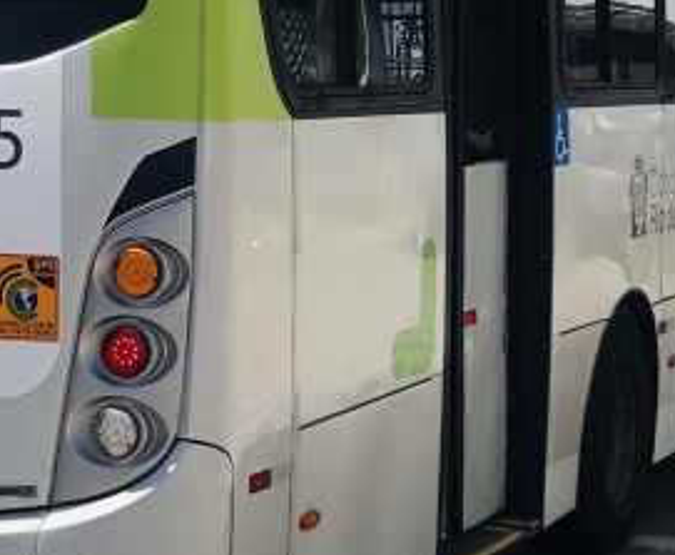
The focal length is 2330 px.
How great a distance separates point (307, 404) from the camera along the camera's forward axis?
21.4 ft

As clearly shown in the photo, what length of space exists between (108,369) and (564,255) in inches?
124

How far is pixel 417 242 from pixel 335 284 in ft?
2.38

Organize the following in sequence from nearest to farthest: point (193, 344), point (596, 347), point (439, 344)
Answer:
point (193, 344), point (439, 344), point (596, 347)

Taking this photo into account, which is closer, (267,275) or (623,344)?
(267,275)

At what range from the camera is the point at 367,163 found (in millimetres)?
6933

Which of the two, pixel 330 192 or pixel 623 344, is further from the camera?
pixel 623 344

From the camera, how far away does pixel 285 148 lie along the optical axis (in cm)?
635

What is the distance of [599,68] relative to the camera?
928cm

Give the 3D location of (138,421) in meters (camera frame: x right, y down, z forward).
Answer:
(-0.51, 0.37, 6.02)

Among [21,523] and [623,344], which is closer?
[21,523]

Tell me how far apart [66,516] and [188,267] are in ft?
2.35

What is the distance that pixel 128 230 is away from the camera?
601cm

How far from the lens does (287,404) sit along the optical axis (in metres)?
6.40

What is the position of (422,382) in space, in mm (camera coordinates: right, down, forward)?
(266, 330, 7440)

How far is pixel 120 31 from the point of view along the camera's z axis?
6.01 metres

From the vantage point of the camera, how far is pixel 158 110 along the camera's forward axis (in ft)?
19.6

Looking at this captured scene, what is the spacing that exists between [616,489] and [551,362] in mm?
1196

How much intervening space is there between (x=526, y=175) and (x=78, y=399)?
120 inches

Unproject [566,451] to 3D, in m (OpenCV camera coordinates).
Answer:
(0.87, 0.66, 9.01)

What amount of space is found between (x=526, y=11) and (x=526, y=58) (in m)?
0.18

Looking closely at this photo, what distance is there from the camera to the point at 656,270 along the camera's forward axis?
398 inches

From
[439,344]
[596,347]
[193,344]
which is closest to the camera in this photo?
[193,344]
